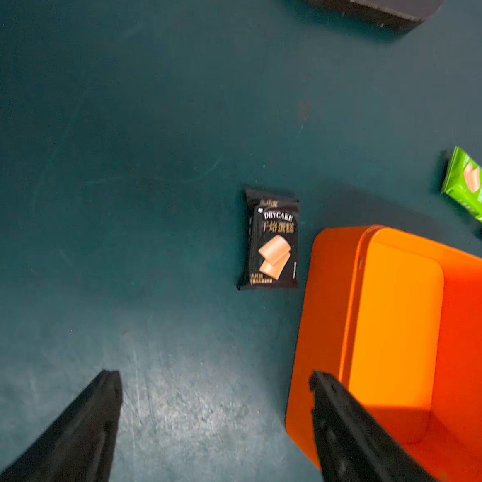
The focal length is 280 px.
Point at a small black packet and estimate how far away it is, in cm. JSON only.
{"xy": [271, 262], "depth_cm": 22.2}
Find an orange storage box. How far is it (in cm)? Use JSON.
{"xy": [404, 321], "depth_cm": 28.4}
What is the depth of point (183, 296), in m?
0.212
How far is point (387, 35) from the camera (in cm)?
29.3
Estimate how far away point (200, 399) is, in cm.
21.5
